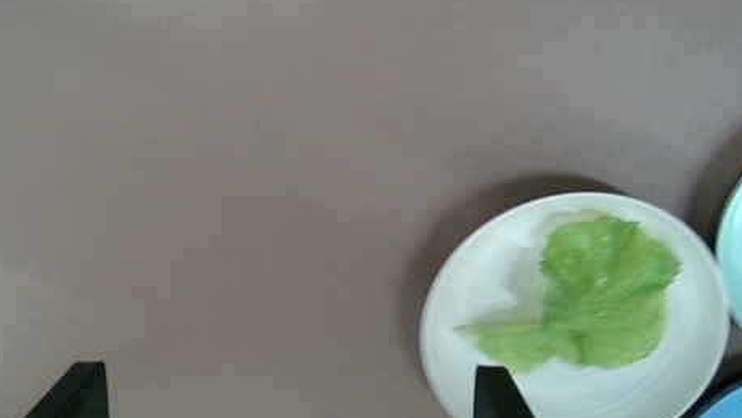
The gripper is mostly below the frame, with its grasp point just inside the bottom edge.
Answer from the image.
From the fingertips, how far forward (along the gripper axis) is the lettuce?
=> 11.6in.
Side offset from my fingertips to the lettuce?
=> Right 8.5in.
